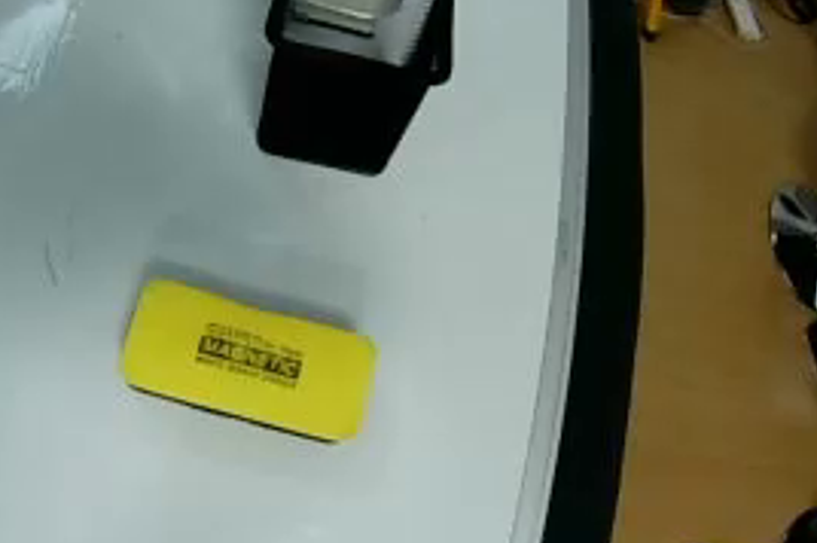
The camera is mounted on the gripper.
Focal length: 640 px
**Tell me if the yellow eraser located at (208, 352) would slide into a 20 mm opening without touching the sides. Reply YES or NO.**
NO.

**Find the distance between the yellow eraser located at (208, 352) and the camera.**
Close to 27.5 cm.

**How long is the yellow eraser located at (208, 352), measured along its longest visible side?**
10.8 cm.

